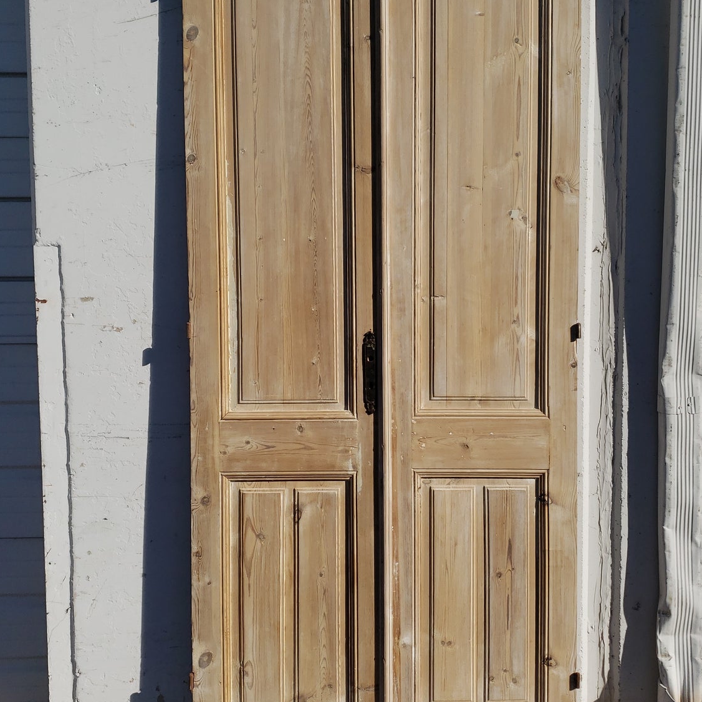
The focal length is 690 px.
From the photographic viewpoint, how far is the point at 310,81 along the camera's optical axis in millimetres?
2430

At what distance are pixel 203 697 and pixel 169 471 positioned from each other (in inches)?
32.3

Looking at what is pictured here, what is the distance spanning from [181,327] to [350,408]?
69 cm

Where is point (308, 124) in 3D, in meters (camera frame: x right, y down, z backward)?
(-0.15, -0.80, -2.44)

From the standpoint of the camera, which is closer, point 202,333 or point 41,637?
point 202,333

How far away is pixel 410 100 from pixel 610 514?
1692mm

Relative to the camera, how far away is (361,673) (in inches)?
101

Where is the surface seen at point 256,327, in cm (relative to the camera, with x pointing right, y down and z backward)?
(-34, -8, -251)

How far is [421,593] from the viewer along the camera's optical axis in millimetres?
2543

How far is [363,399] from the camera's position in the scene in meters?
2.50

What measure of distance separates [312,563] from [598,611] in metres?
1.11

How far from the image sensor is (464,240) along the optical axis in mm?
2450

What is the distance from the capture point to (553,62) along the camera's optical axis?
93.5 inches

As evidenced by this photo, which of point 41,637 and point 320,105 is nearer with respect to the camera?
point 320,105

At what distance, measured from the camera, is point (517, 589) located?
2530mm

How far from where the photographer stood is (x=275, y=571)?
2568 mm

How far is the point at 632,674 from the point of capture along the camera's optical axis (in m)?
2.62

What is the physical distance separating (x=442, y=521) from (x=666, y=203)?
141cm

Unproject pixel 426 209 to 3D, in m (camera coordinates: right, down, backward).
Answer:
(0.27, -0.50, -2.45)

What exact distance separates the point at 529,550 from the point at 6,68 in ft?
8.89

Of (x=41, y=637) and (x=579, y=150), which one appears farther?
(x=41, y=637)
